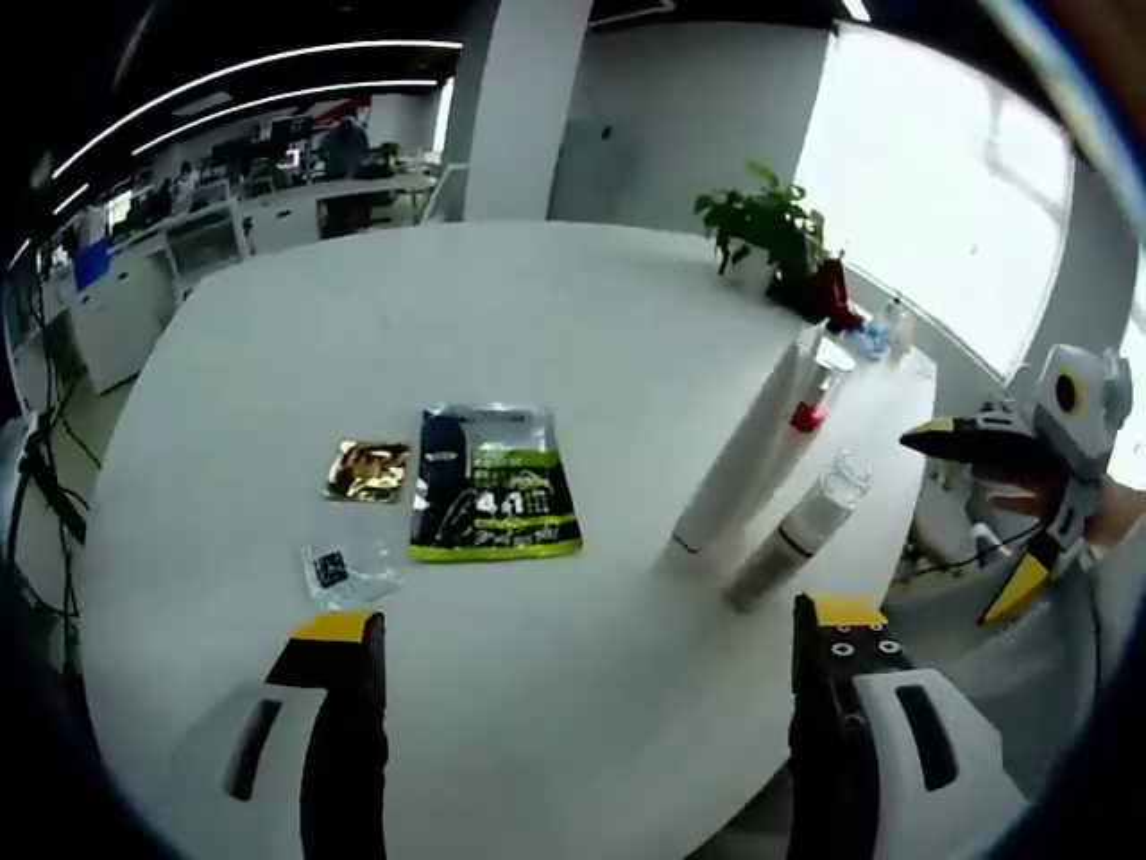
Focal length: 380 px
Which side edge of the frame is the red collar at (806, 416) closest to: right or left?
right
Does the green-and-black pouch at (487, 484) need a bigger clear spot on the shelf than the gold packet at (367, 470) before the robot sets it down?
yes
Starting above the potted plant at (770, 233), does the gripper need to move right in the image to reach the green-and-black pouch at (487, 484)?
no
If the robot must leave behind whichever item appears nearer the bottom of the photo, which of the tall white tube at (744, 448) or the potted plant at (770, 233) does it take?
the potted plant
Is pulling the potted plant at (770, 233) to the right in the photo a way to move it away from the gold packet at (367, 470)?
yes
When rendering a z-buffer whose values increase with distance from the camera, which has the smaller value, the potted plant at (770, 233) or the tall white tube at (744, 448)?
the tall white tube
